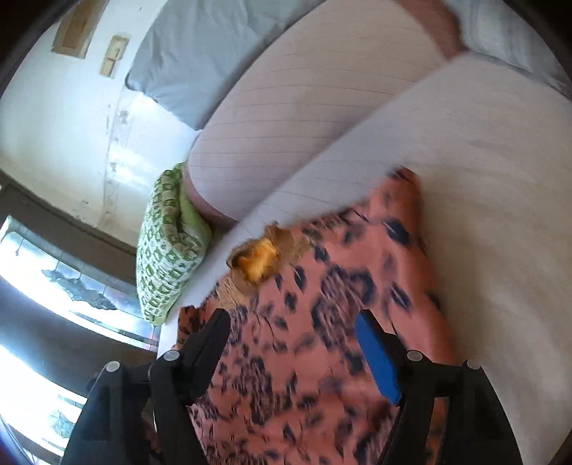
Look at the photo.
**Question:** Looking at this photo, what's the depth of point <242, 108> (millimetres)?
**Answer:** Roughly 375 millimetres.

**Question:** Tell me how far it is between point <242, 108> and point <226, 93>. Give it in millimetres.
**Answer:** approx 98 millimetres

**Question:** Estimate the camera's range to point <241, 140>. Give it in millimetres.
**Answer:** Point <241, 140> sits about 408 millimetres away.

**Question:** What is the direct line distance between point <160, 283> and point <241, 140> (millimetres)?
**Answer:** Best guess: 482 millimetres.

